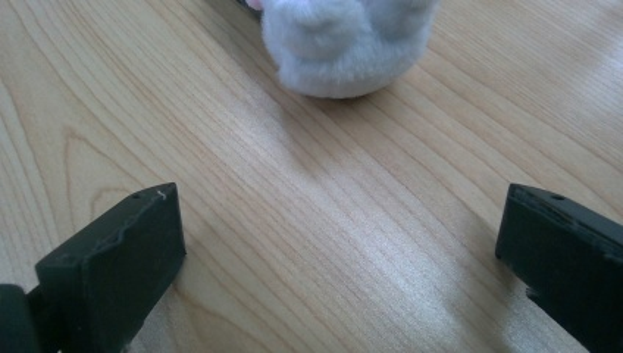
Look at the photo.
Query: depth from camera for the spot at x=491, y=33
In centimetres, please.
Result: 13.8 cm.
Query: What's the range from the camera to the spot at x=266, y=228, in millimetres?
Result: 100 mm.
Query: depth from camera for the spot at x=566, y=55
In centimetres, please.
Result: 13.2 cm.
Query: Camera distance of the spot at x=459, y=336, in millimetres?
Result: 86 mm.
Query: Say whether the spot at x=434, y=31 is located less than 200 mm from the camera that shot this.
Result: Yes.
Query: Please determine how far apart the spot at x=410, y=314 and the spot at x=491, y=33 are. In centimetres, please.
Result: 12.3 cm.
